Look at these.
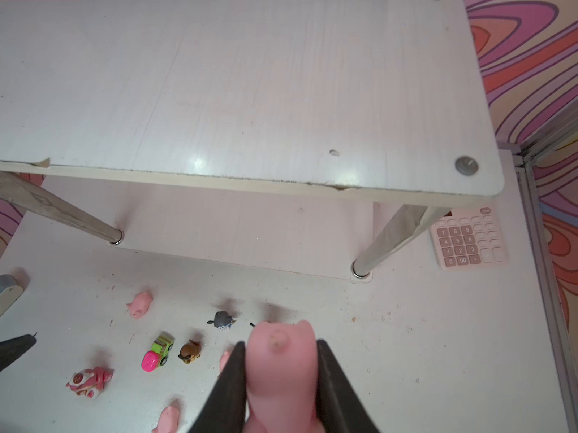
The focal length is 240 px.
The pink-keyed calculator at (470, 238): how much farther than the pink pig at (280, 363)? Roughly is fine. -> 40 cm.
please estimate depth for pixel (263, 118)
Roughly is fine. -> 18 cm.
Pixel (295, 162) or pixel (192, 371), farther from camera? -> Pixel (192, 371).
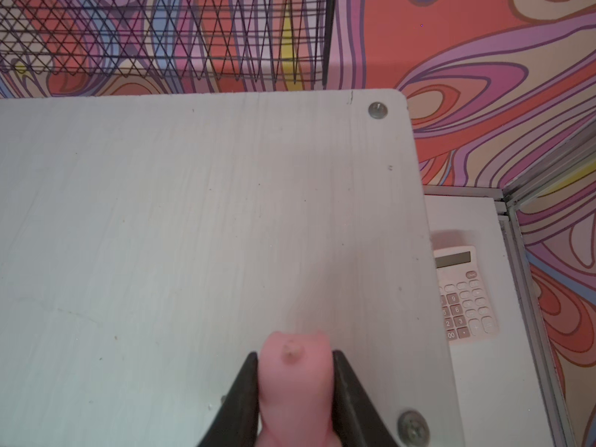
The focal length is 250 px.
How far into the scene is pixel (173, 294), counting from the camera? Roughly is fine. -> 13 cm.
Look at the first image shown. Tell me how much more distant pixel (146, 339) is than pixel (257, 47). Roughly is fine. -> 25 cm.
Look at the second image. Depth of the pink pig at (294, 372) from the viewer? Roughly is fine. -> 8 cm.
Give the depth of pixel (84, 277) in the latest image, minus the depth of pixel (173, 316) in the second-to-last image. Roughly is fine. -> -33 cm.
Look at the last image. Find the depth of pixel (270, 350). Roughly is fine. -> 8 cm.
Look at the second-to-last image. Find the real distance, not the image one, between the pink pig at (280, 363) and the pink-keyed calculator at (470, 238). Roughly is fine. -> 52 cm.
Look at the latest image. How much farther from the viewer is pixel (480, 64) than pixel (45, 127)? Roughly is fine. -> 15 cm.
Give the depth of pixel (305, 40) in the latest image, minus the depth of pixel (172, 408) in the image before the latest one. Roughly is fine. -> -6 cm.
